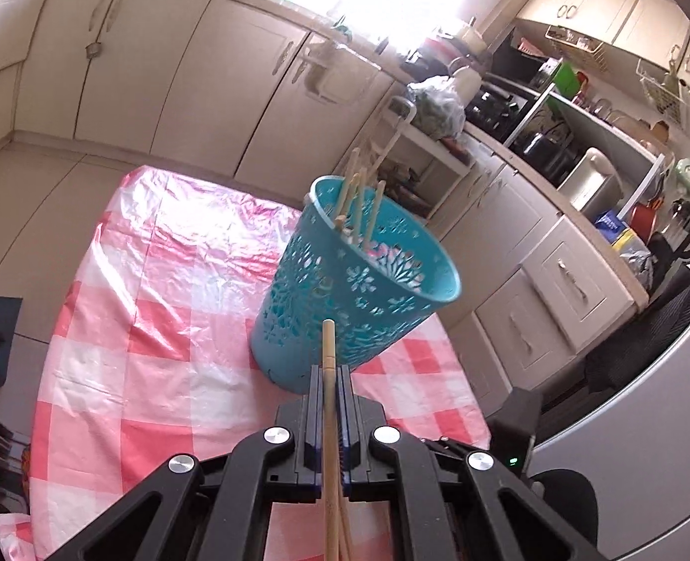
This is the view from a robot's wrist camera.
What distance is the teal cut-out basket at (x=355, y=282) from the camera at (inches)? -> That's 7.0 inches.
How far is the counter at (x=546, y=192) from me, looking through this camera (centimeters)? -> It's roughly 80.5 centimeters from the lens.
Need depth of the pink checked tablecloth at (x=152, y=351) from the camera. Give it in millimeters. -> Roughly 209 millimeters from the viewpoint.
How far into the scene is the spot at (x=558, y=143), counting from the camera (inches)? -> The camera is 46.5 inches from the spot at (x=558, y=143).
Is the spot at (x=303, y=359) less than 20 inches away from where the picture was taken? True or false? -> true
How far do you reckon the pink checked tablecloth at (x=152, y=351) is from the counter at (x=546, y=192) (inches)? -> Straight line: 41.9 inches.
